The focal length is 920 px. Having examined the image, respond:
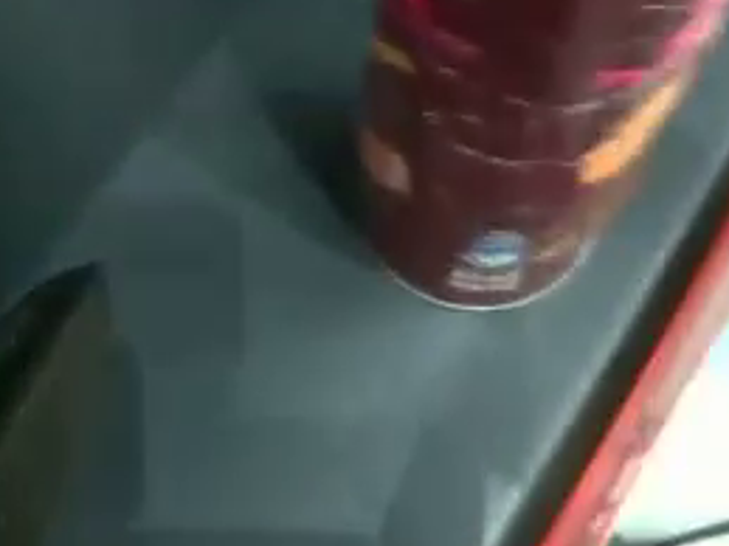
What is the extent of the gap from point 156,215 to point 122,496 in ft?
0.236

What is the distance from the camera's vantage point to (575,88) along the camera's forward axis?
0.476 ft

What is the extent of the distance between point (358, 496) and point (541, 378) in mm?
56

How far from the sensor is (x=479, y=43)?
0.141 metres

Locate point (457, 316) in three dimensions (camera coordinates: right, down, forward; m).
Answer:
(0.024, 0.012, 0.238)

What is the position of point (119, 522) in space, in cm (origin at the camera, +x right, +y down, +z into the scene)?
(-5.7, 5.8, 21.3)

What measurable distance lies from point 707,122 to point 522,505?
4.79 inches

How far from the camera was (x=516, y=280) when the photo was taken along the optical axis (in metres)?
0.222

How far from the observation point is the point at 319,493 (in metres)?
0.219

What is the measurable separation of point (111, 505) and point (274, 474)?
0.039m

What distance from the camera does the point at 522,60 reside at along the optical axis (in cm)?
14.1

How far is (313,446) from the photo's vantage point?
22.3 cm

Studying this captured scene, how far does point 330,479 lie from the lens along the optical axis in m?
0.221

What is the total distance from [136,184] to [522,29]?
0.443ft

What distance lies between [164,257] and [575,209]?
105 millimetres

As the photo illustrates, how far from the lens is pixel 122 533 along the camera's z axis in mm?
212

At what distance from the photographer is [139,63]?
0.832 ft

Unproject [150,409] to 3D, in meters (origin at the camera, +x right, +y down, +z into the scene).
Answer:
(-0.052, 0.033, 0.222)
